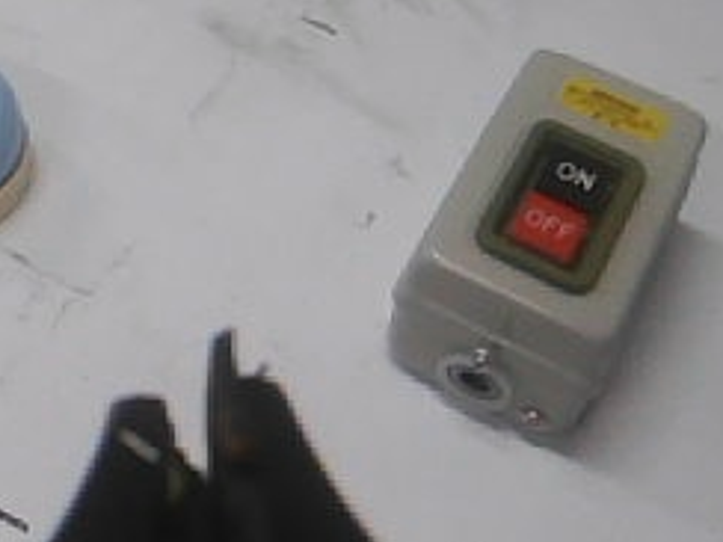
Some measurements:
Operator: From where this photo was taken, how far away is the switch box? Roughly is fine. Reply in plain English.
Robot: I'd estimate 38cm.
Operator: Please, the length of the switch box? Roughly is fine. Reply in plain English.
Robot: My estimate is 11cm.
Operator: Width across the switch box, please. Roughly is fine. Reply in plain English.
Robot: Around 5cm across.
